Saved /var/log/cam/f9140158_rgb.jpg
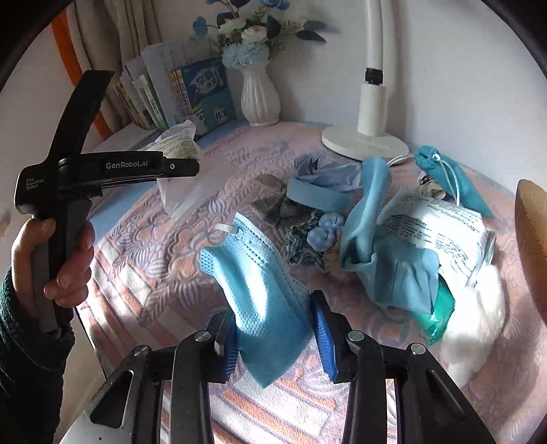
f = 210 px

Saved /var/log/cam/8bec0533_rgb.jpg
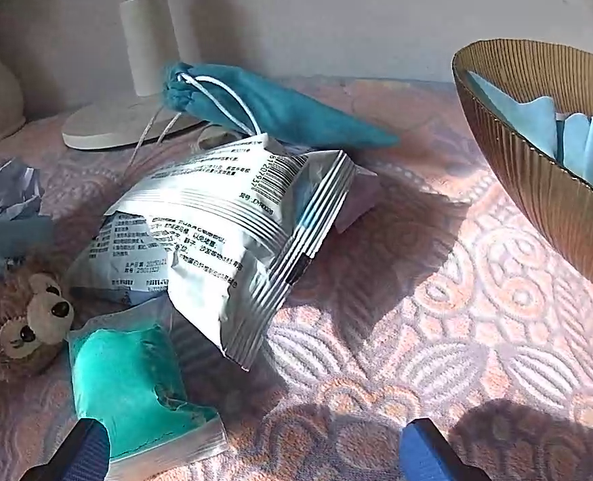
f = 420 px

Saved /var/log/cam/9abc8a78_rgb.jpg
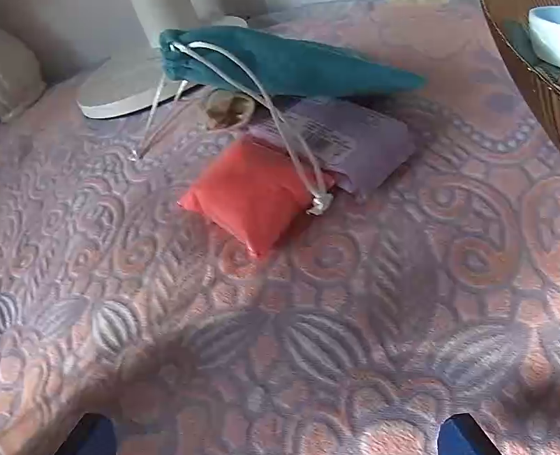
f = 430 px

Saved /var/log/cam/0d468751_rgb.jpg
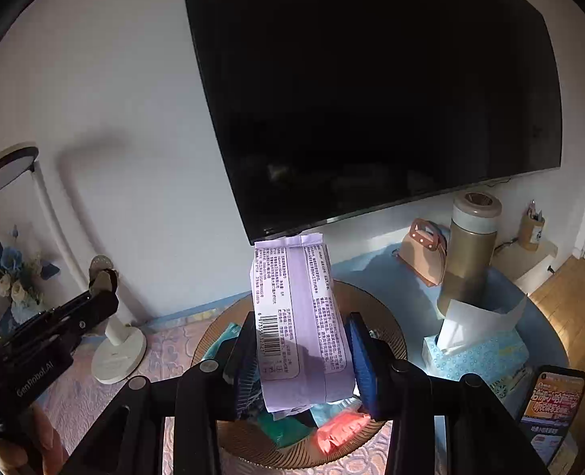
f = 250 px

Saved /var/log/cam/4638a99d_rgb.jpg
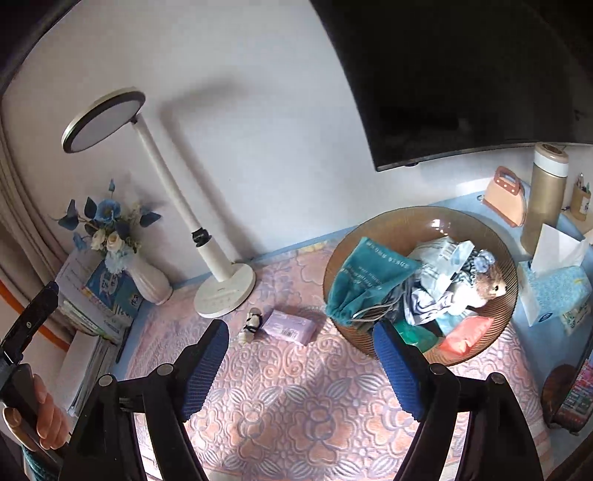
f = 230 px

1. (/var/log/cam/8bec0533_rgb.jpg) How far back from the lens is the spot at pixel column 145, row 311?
14.6 cm.
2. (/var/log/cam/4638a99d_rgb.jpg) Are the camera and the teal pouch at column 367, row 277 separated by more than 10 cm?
Yes.
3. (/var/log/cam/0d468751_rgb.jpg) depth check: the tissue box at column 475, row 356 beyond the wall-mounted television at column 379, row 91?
No.
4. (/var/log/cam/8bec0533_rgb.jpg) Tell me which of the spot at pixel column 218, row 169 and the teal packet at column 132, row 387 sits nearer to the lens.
The teal packet at column 132, row 387.
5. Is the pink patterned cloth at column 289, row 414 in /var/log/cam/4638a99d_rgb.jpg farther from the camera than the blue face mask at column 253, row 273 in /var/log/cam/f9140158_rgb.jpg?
Yes.
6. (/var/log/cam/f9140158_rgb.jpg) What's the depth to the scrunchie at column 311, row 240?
16.7 cm.
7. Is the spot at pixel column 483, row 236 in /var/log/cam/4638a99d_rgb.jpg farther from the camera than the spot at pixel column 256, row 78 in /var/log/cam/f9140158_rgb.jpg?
No.
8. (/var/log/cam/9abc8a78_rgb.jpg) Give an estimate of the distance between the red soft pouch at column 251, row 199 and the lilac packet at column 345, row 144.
4.8 cm.
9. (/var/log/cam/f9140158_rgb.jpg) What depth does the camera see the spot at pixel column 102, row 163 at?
9.5 cm.
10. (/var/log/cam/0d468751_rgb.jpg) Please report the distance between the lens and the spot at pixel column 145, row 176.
36.2 cm.
